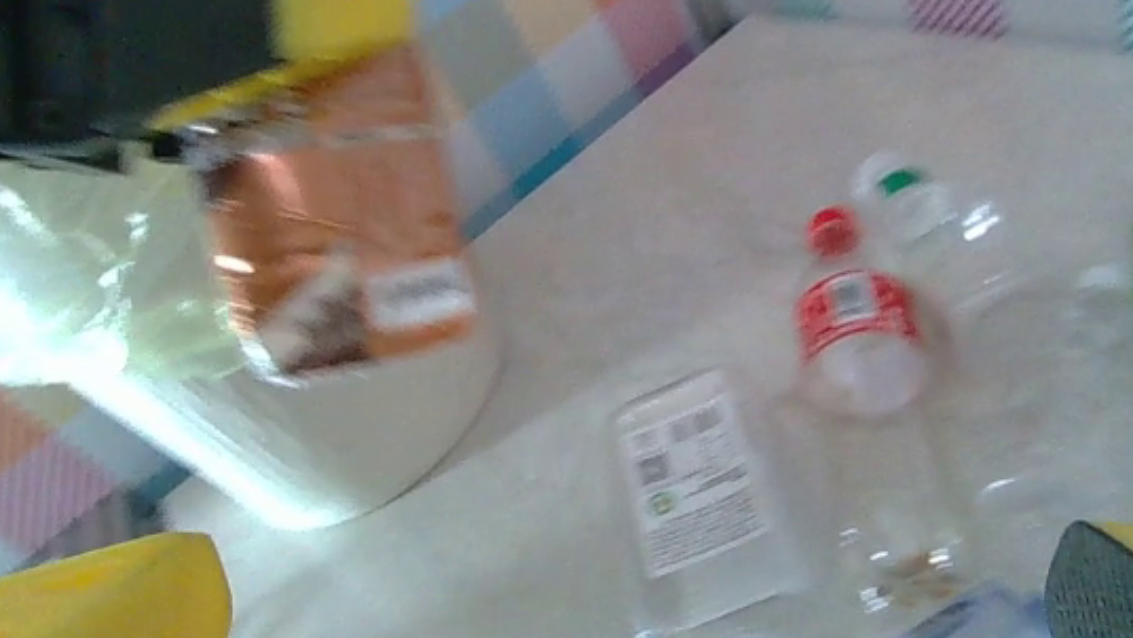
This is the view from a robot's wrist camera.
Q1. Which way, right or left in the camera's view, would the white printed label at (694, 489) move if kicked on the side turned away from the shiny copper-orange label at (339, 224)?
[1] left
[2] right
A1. 1

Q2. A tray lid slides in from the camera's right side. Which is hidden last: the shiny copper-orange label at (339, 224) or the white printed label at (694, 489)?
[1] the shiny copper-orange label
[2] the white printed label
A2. 1

